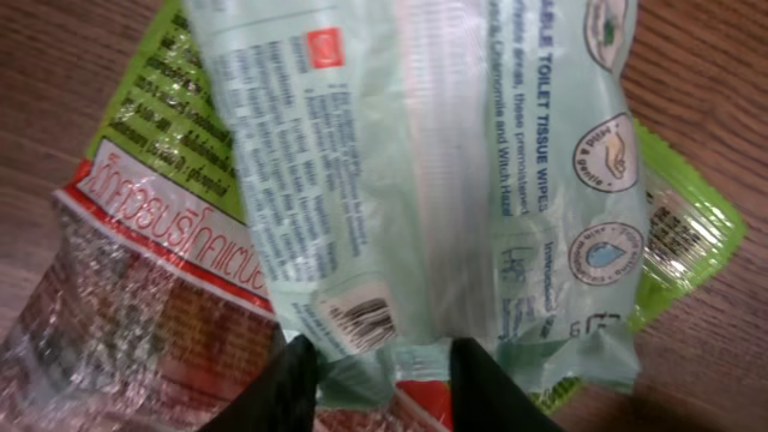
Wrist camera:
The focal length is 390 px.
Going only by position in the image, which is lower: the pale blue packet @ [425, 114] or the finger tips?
The finger tips.

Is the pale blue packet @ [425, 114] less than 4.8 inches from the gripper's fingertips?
Yes.

